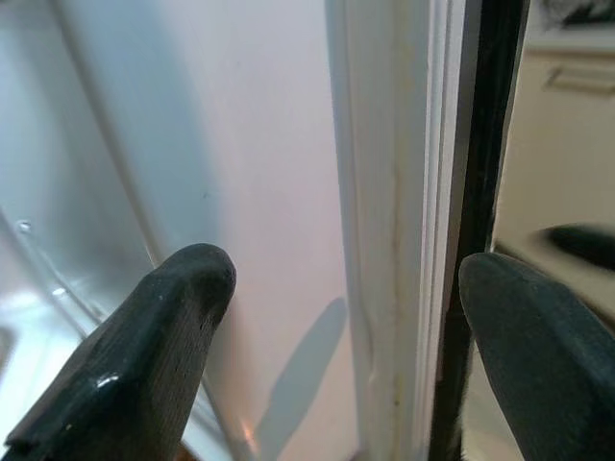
[request] Say the depth of the point at (266, 110). [centimeters]
[reply] 11.6
[request] what is distance of the fridge door at pixel (289, 173) to the camera
[centimeters]
[reply] 12.6
[request] please estimate depth for the point at (522, 428)
[centimeters]
[reply] 7.2
[request] How far does the point at (556, 402) lie from the point of view of this shot in centimeters?
[reply] 6.3
[request] Please tell me the depth of the point at (296, 211) as seen from the camera. [centimeters]
[reply] 13.4
